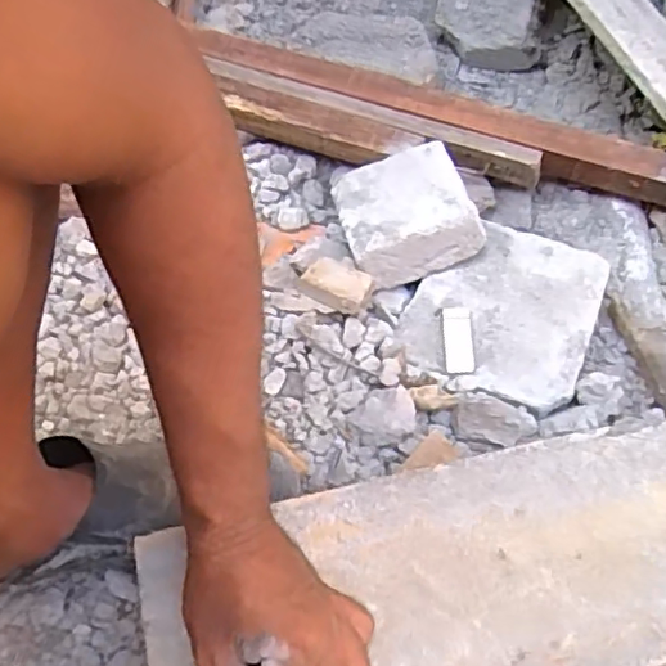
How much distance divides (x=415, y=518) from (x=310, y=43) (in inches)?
27.93

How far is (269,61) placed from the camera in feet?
2.935

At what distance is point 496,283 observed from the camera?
0.799m

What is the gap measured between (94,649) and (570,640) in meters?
0.361

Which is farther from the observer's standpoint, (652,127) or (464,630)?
(652,127)

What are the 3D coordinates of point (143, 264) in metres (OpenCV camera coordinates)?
(-0.094, -0.035, 0.366)

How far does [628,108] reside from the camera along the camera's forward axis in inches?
37.79

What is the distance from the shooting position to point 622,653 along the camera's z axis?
503 millimetres

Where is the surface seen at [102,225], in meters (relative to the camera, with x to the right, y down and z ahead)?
(-0.116, -0.055, 0.370)

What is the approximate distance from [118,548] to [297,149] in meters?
0.559

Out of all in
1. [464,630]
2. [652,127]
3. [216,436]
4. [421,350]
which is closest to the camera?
[216,436]

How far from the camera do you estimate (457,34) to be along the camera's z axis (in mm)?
988

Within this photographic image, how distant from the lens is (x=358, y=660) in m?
0.461

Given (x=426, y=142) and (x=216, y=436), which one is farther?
(x=426, y=142)

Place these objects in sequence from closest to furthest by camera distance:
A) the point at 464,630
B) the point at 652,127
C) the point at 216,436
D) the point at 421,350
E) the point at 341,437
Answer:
the point at 216,436 < the point at 464,630 < the point at 341,437 < the point at 421,350 < the point at 652,127

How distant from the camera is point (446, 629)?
0.501 metres

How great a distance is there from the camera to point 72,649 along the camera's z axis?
0.596m

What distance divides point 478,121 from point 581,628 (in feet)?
1.850

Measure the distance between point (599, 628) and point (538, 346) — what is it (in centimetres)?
31.3

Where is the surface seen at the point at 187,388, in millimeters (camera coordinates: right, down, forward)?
(-79, 30, 406)

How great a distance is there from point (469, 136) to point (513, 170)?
66mm

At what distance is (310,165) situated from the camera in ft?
3.093

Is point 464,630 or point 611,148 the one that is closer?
point 464,630
